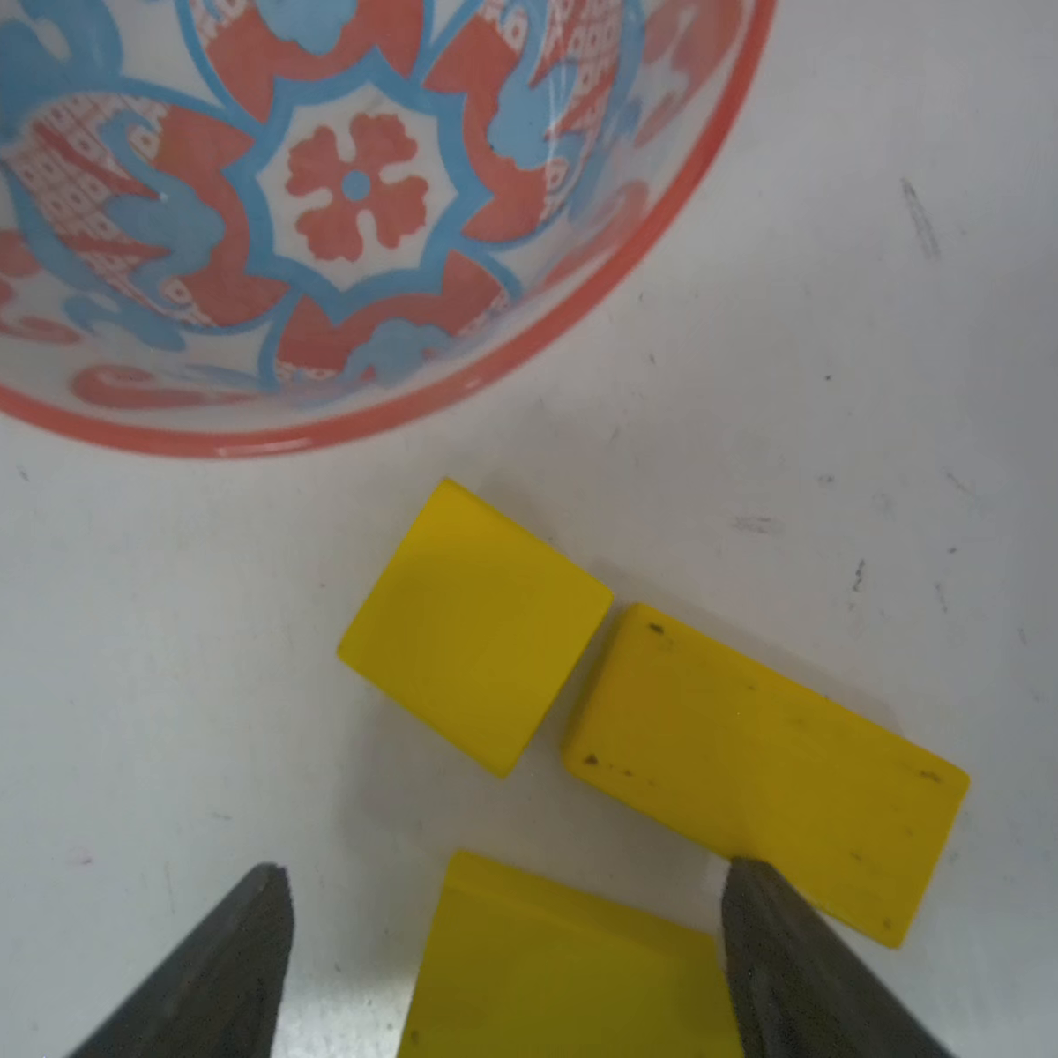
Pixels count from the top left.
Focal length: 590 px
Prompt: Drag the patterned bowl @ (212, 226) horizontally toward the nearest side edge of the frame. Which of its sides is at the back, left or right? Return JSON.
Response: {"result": "right"}

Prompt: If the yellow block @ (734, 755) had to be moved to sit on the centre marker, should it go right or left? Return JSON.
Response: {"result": "left"}

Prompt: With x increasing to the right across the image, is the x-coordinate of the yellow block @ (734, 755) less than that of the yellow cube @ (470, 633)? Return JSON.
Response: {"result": "no"}

